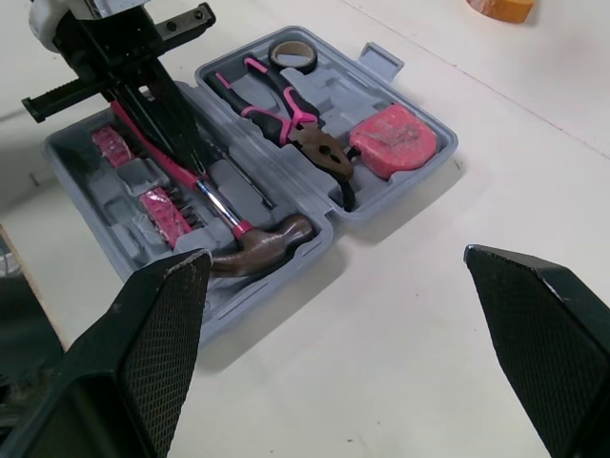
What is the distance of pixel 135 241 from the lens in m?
0.24

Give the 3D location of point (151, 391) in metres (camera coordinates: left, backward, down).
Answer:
(0.027, -0.064, 0.028)

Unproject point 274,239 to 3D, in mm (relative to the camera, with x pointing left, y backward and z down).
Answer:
(21, -232, 5)

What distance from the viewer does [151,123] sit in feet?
0.74

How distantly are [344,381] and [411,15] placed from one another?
1.237 ft

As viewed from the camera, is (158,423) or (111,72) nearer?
(158,423)

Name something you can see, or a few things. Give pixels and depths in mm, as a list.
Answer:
- tape roll (291, 55): 343 mm

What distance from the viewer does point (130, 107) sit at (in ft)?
0.74

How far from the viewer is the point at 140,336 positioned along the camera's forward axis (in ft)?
0.20

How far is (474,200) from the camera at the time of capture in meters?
0.27

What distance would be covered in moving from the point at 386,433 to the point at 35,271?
0.785ft

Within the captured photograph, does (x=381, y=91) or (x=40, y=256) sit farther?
(x=381, y=91)

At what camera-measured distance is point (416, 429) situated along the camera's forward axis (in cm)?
19.6

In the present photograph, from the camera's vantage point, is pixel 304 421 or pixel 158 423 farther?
pixel 304 421

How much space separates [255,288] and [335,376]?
6.7 cm

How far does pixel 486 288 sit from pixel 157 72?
22.1 cm

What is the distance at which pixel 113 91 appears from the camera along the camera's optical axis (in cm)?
22.7

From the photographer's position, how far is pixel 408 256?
0.24 m
